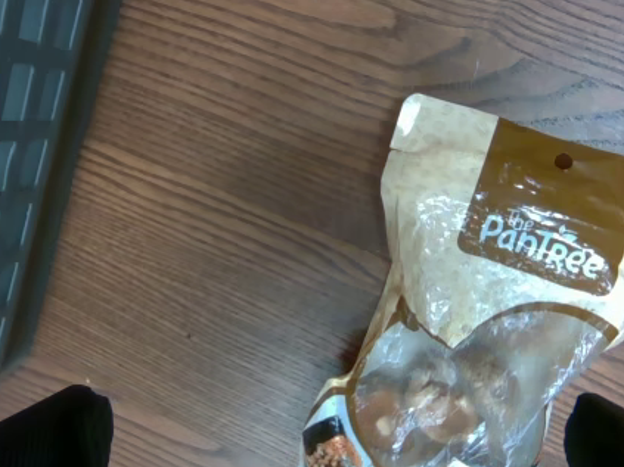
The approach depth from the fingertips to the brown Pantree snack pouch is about 12.1 cm.
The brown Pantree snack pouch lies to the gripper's right.
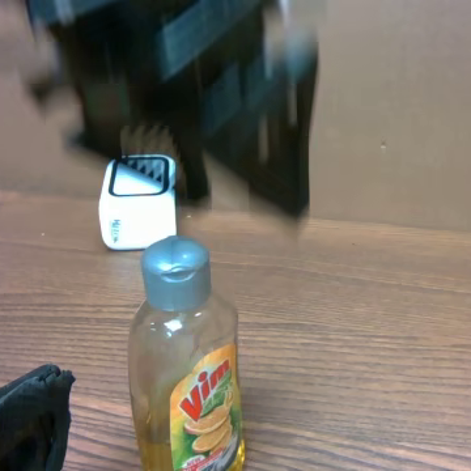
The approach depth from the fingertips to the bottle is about 8.7 cm.
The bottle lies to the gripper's left.
